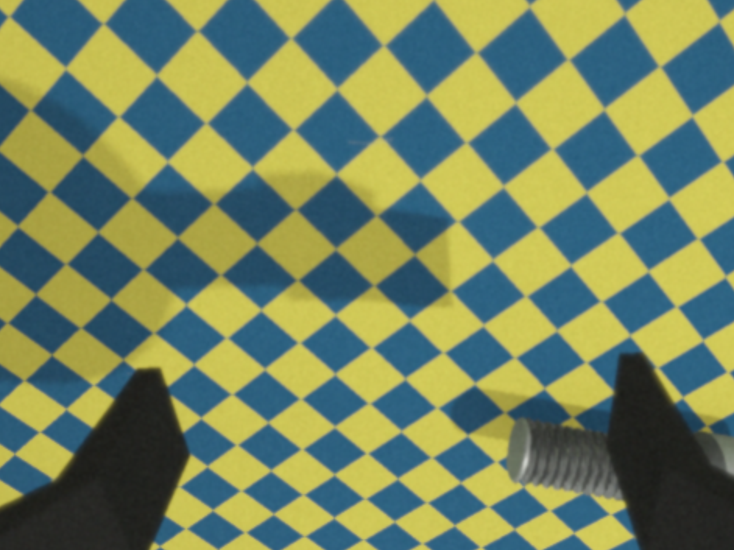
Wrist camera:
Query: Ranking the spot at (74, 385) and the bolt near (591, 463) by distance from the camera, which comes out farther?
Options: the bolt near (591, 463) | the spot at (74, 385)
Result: the spot at (74, 385)
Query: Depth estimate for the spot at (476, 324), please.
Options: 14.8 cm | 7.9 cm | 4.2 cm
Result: 14.8 cm
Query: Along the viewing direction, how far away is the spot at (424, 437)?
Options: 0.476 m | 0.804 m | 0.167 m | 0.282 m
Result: 0.167 m
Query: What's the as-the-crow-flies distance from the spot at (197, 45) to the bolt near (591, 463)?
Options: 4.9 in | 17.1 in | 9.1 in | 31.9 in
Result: 4.9 in
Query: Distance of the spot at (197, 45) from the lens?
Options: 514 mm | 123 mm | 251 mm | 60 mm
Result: 123 mm
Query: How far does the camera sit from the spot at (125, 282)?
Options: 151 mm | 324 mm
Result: 151 mm
